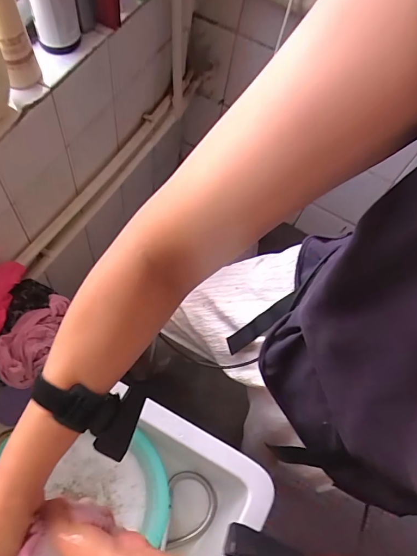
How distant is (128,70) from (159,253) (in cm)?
59.9

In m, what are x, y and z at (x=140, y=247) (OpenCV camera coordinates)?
(-0.052, -0.017, 0.275)

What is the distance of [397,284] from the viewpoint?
0.25 m

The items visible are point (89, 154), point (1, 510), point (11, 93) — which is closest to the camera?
point (1, 510)

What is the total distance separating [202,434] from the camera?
21.93 inches

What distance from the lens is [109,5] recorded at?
66.6 cm

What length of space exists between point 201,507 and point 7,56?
30.93 inches

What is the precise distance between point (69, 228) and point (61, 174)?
3.95 inches

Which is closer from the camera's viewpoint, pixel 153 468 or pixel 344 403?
pixel 344 403

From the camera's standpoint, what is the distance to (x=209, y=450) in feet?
1.81

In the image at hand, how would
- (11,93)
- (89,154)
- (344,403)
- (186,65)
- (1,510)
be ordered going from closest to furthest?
(1,510)
(344,403)
(11,93)
(89,154)
(186,65)

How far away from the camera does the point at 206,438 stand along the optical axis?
55.6cm

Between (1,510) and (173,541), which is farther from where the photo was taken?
(173,541)

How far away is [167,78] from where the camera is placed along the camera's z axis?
2.925ft

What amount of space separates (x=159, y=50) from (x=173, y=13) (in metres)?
0.06

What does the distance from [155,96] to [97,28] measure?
0.24 m

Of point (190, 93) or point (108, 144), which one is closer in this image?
point (108, 144)

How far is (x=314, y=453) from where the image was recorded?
0.41m

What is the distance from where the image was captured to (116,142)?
83.0cm

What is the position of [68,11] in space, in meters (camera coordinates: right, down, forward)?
(-0.202, -0.352, 0.587)

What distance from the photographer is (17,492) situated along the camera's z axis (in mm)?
250

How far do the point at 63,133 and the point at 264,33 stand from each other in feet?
1.48

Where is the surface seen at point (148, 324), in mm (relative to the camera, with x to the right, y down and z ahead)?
(-52, 43, 303)
